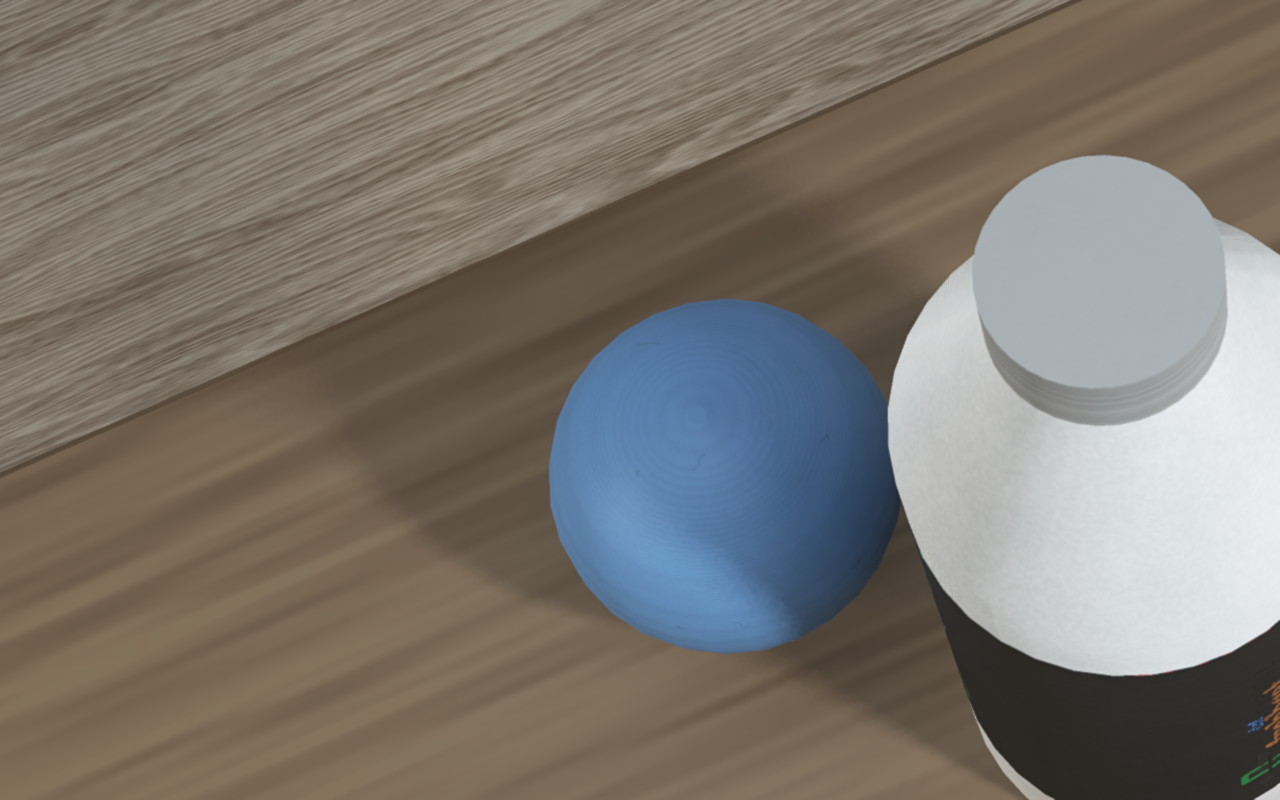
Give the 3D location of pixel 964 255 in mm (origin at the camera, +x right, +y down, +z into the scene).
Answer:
(55, -25, 604)

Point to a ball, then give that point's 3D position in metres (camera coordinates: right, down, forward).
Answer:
(724,476), at (0.013, 0.012, 0.539)

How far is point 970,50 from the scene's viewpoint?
24.32 inches

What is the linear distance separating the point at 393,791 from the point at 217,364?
3.500 ft

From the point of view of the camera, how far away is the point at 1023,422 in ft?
1.440

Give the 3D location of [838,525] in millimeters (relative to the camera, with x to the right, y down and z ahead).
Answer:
(31, 19, 546)

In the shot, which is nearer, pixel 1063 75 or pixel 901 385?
pixel 901 385

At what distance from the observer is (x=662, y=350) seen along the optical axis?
1.805 feet

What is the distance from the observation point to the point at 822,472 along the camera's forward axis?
54.3 cm

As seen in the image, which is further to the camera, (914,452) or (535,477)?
(535,477)

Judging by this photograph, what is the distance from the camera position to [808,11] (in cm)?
165.1

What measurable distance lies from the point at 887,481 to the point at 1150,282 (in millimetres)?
140

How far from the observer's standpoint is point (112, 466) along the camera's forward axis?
0.619 metres

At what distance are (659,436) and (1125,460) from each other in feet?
0.394

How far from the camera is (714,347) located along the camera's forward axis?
0.548 meters

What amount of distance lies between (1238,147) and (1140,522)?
0.174 m

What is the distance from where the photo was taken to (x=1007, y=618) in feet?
1.520

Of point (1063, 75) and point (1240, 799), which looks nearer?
point (1240, 799)
